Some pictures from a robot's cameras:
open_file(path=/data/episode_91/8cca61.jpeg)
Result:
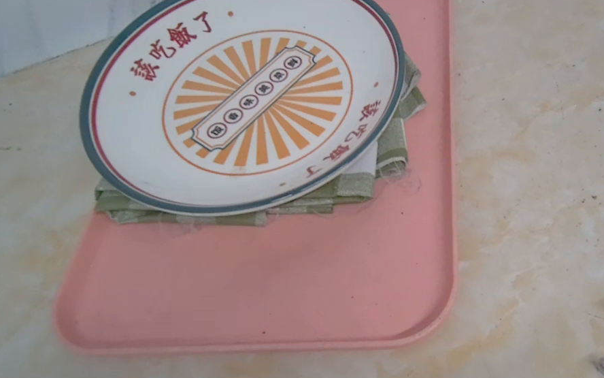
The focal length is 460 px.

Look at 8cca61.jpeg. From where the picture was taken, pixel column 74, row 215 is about 341 millimeters away.
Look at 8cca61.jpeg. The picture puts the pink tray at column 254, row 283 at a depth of 264 millimeters.
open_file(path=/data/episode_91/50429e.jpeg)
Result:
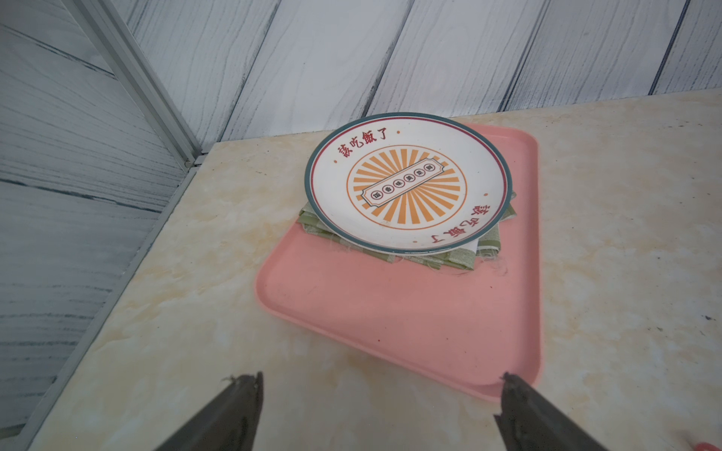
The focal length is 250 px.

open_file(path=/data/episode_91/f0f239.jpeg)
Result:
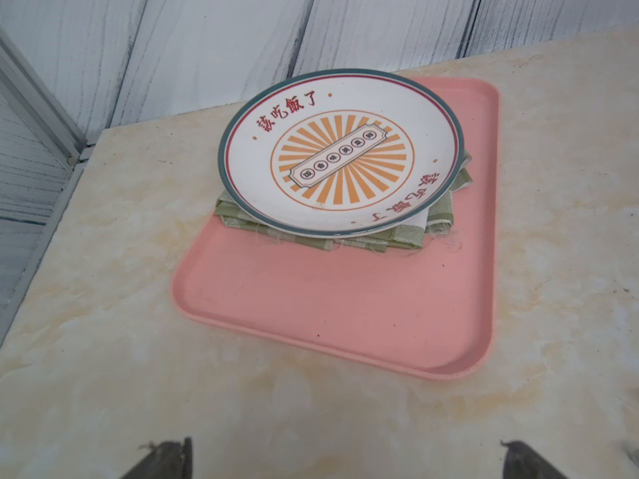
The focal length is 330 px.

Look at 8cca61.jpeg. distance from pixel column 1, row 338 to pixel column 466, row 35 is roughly 343 millimeters
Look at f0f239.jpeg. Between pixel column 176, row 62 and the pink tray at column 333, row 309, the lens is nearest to the pink tray at column 333, row 309.
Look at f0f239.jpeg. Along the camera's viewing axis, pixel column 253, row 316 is 223 millimeters out.
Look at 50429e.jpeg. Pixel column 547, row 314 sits 188 millimeters from the camera.
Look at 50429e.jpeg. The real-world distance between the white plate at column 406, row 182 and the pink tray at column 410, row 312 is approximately 129 millimeters.
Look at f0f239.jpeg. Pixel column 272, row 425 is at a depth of 181 millimeters.
